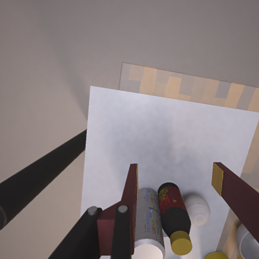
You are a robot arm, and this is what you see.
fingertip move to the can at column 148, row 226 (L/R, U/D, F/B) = left by 0.019m, down by 0.130m, forward by 0.078m
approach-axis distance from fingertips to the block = 0.171m
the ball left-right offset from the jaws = right by 0.077m
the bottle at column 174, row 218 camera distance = 0.253m
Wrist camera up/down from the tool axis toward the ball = down
